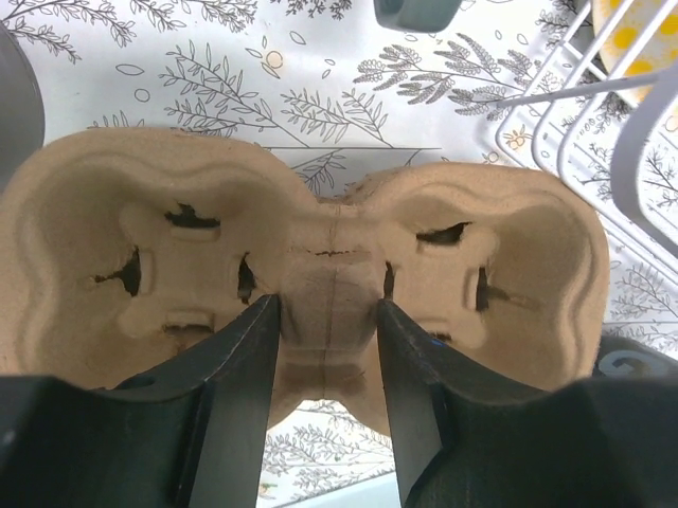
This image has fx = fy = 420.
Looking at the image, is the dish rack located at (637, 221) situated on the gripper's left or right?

right

